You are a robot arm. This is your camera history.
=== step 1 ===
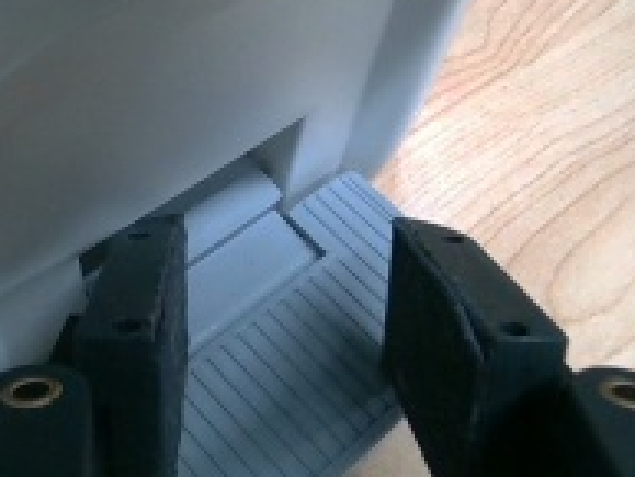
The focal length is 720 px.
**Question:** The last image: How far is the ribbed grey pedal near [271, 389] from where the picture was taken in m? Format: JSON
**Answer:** {"estimate_m": 0.096}

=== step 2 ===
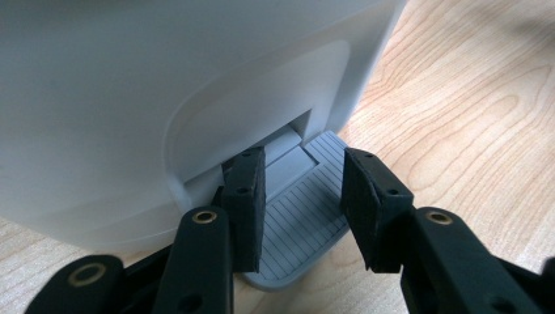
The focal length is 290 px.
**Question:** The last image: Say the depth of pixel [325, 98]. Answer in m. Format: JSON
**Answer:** {"estimate_m": 0.095}

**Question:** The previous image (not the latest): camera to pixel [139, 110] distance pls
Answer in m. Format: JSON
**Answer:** {"estimate_m": 0.066}

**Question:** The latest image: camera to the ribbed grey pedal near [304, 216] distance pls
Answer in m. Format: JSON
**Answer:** {"estimate_m": 0.097}

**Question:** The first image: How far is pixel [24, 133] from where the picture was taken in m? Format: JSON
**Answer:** {"estimate_m": 0.066}

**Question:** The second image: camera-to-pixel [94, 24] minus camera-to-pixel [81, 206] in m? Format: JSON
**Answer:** {"estimate_m": -0.027}

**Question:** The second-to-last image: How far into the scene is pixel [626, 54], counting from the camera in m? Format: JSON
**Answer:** {"estimate_m": 0.183}

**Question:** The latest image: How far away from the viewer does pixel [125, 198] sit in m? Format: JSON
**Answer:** {"estimate_m": 0.074}

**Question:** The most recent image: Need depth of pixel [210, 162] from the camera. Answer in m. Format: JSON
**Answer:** {"estimate_m": 0.077}

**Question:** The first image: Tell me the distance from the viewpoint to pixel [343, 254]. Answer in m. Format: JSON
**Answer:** {"estimate_m": 0.111}

